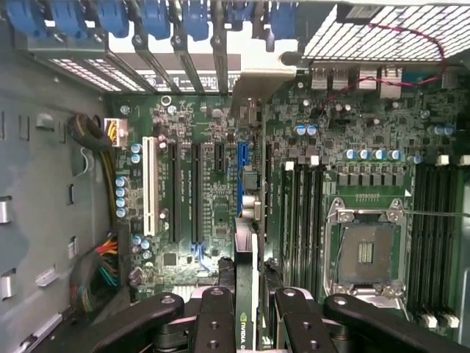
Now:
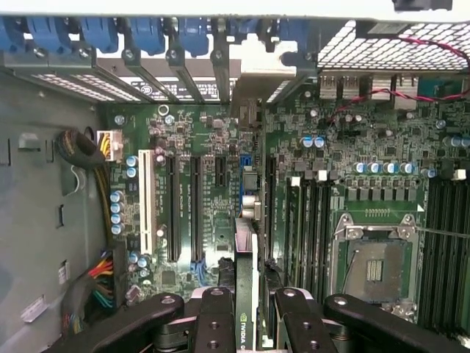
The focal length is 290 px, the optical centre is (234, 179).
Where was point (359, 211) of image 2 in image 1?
[350, 196]
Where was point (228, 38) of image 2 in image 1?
[226, 25]
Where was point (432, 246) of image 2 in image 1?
[419, 229]
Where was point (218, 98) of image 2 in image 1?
[217, 90]
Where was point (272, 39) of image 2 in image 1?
[265, 26]
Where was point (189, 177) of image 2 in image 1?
[190, 164]
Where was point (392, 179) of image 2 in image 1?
[381, 166]
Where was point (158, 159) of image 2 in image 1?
[160, 145]
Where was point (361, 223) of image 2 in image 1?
[352, 207]
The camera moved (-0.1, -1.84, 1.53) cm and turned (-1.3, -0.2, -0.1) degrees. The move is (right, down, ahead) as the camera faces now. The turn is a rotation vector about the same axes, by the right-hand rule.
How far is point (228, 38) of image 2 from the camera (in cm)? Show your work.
Same point in image 1: (226, 25)
Lens distortion: small
Corrected for the turn = (226, 25) rotated by (1.3, 0.2, 0.1) degrees = (227, 16)
Disparity in y = 16 - 38 = -22 px
Pixels from centre = 16 - 179 = -163 px
Depth = (focal length * move down - pixels from centre * move ahead) / disparity = (290 * (-1.84) - (-163) * 1.53) / (-22) = (-533.6 - (-249.39)) / (-22) = -284.21 / (-22) = 12.9 cm
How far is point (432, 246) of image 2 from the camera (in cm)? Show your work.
Same point in image 1: (419, 229)
Lens distortion: small
Corrected for the turn = (419, 229) rotated by (1.3, 0.2, 0.1) degrees = (420, 223)
Disparity in y = 223 - 246 = -23 px
Pixels from centre = 223 - 179 = 44 px
Depth = (focal length * move down - pixels from centre * move ahead) / disparity = (290 * (-1.84) - 44 * 1.53) / (-23) = (-533.6 - 67.32) / (-23) = -600.92 / (-23) = 26.1 cm
